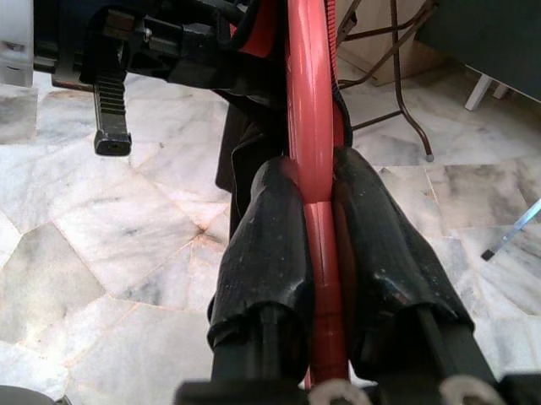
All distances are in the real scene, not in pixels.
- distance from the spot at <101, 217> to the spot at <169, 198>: 20.6 cm
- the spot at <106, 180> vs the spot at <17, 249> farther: The spot at <106, 180>
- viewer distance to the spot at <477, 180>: 125.7 cm
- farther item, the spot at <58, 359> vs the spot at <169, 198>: The spot at <169, 198>
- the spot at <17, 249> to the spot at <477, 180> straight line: 151.7 cm
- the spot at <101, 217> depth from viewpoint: 103.3 cm
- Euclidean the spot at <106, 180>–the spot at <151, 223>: 25.3 cm
